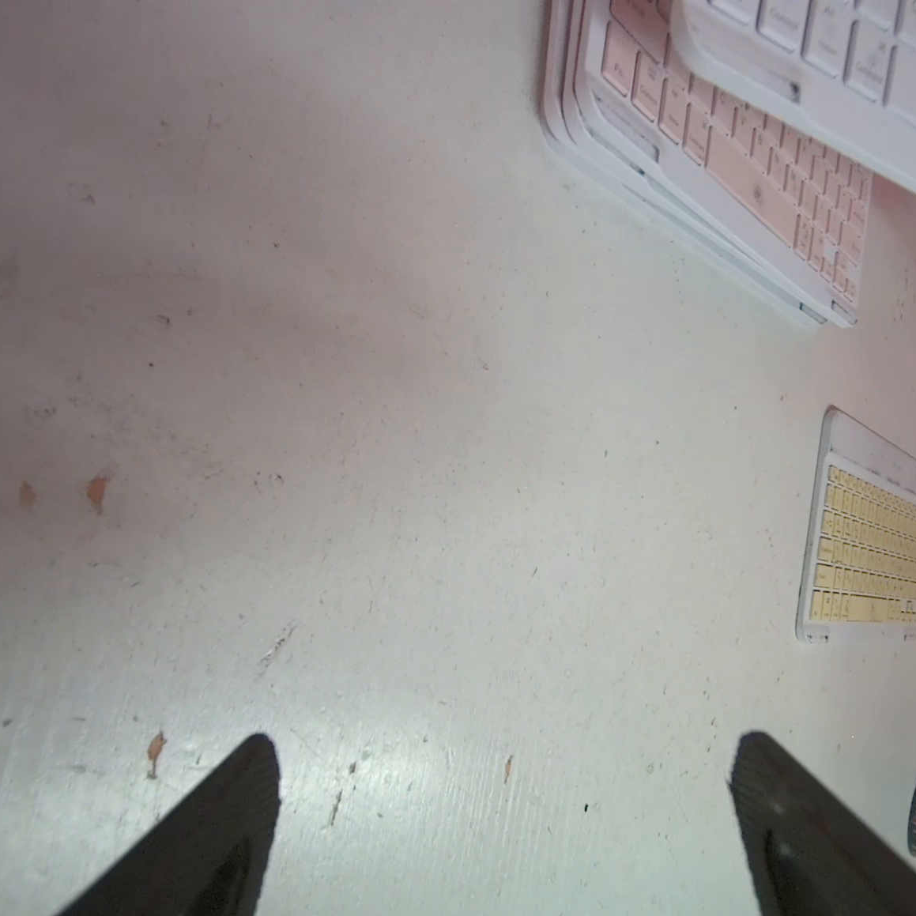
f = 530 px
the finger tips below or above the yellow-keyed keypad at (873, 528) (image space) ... below
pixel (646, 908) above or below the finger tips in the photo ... below
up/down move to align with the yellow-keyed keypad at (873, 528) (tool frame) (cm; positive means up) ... -14.0
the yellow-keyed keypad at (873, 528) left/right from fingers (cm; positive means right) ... +29.0
